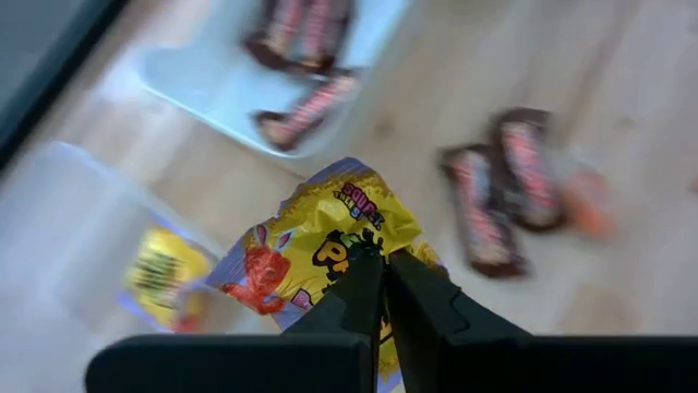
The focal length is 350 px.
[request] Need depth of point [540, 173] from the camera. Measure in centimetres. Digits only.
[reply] 23.2
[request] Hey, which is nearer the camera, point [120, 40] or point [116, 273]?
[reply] point [116, 273]
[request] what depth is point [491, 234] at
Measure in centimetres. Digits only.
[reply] 23.1
